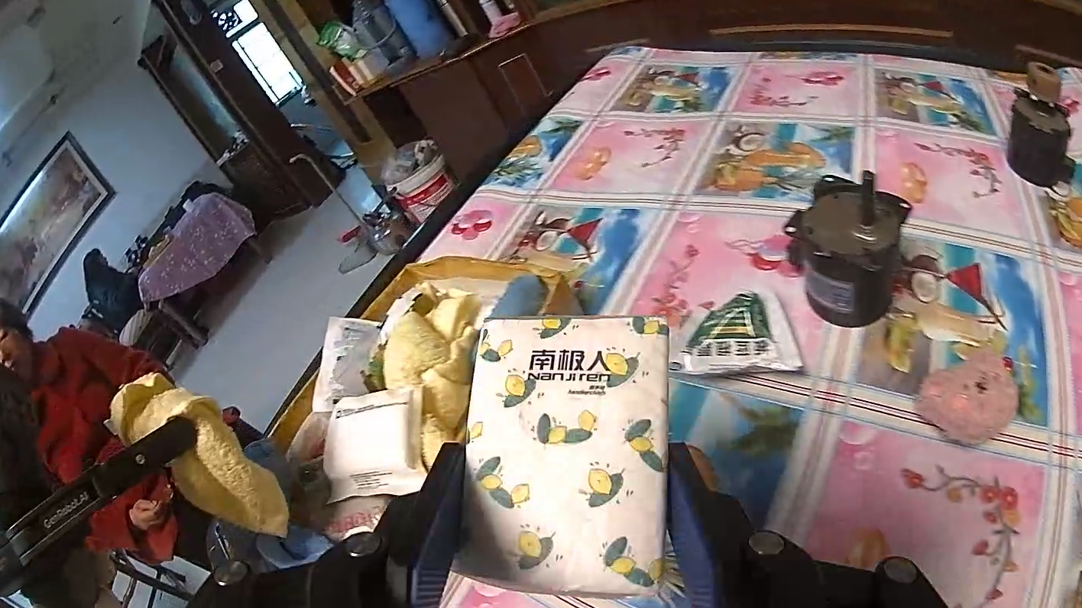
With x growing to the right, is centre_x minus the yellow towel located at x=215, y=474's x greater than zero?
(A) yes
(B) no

A

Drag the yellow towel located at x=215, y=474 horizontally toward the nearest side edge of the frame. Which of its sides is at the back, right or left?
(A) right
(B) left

A

